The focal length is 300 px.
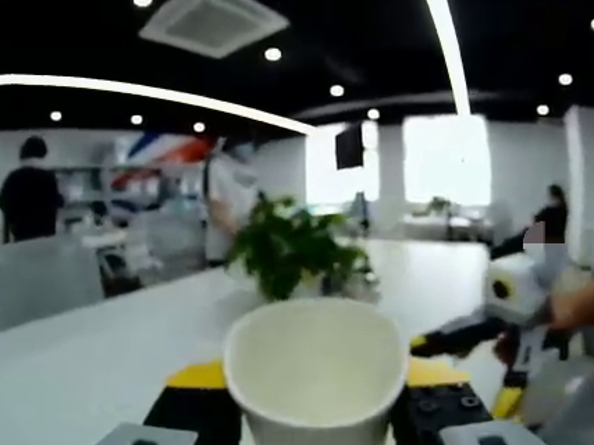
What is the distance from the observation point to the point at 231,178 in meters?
1.554

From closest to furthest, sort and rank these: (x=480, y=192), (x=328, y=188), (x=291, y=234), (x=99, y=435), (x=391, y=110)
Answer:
1. (x=99, y=435)
2. (x=291, y=234)
3. (x=480, y=192)
4. (x=391, y=110)
5. (x=328, y=188)

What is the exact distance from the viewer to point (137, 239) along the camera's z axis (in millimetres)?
2399

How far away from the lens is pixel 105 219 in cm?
381.8

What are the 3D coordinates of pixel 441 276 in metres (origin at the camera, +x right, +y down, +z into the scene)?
(0.577, 0.210, 1.071)

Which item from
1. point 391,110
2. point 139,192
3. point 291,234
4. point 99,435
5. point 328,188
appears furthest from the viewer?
point 328,188

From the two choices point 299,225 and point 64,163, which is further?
point 64,163

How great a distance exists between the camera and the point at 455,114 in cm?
463.3

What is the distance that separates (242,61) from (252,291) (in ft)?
11.614

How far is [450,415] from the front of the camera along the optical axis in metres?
0.061

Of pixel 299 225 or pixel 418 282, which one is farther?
pixel 418 282

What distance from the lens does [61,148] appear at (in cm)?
364.1

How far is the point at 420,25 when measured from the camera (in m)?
2.485

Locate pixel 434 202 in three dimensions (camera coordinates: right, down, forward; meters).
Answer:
(1.998, -0.308, 3.985)

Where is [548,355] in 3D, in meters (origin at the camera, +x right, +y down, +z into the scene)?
(0.258, 0.134, 0.198)

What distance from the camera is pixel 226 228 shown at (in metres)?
1.524

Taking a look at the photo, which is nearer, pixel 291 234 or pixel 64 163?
pixel 291 234

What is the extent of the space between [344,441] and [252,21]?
251.0cm

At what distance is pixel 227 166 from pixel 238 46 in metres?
1.538

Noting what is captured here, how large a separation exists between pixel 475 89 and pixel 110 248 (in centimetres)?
526.7

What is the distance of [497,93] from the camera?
355.8cm

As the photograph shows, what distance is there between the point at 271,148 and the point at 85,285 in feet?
21.723

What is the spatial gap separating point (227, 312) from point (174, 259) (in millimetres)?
1490
